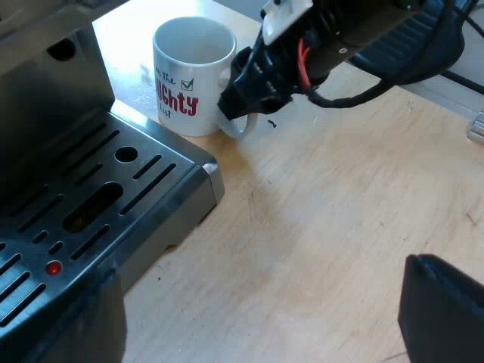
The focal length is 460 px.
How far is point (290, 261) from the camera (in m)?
0.41
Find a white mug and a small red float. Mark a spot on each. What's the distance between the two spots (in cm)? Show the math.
White mug: at (189, 72), depth ≈ 42.3 cm
Small red float: at (53, 267), depth ≈ 32.2 cm
Offset in the image plane ≈ 18.2 cm
Depth offset = 42.3 - 32.2 = 10.1 cm
Distance = √(offset in the image plane² + depth offset²) = √(18.2² + 10.1²) = 20.8 cm
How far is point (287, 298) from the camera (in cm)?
38.9
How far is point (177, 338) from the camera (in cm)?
35.7
